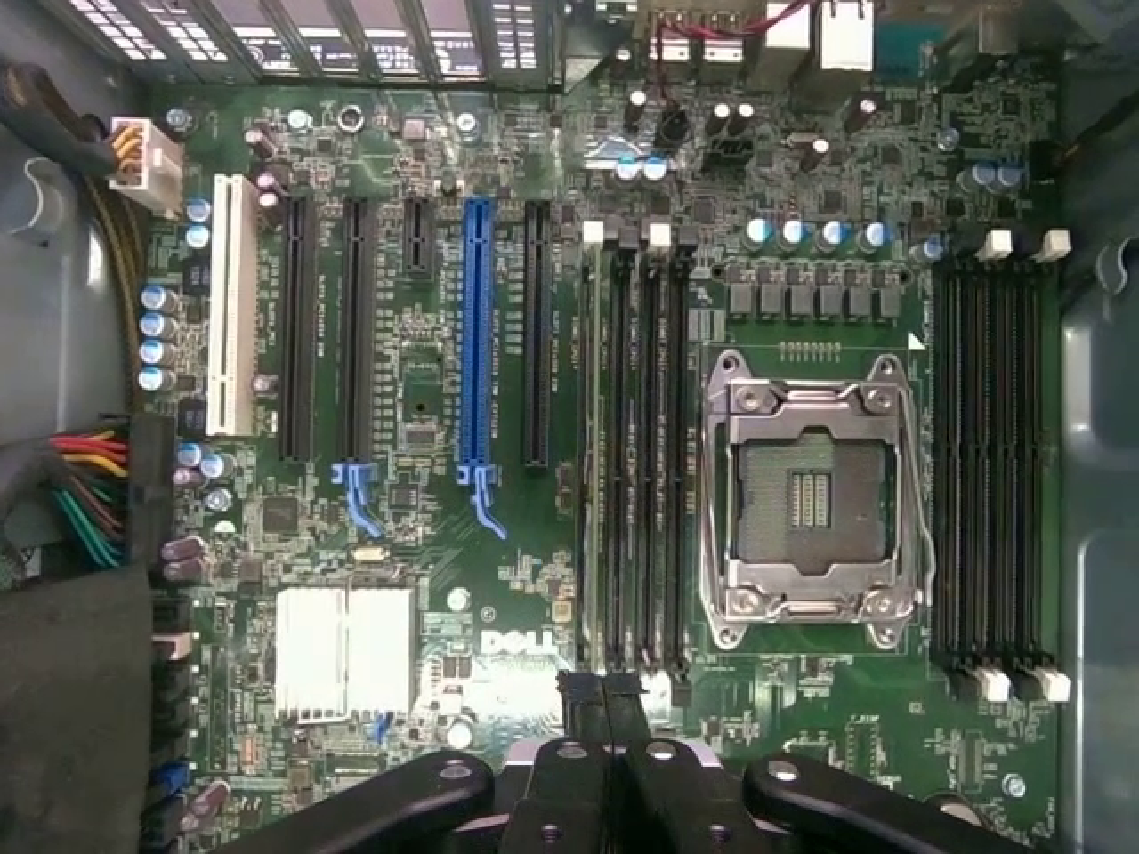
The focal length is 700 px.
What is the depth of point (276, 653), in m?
0.244
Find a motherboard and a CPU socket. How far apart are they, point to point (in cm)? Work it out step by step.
Motherboard: pixel (595, 378), depth ≈ 24.7 cm
CPU socket: pixel (812, 507), depth ≈ 24.6 cm
Difference across the image ≈ 8.9 cm
Depth difference = 24.7 - 24.6 = 0.1 cm
Total distance = sqrt(difference across the image^2 + depth difference^2) = sqrt(8.9^2 + 0.1^2) = 8.9 cm
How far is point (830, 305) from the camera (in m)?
0.245
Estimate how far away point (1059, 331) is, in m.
0.254
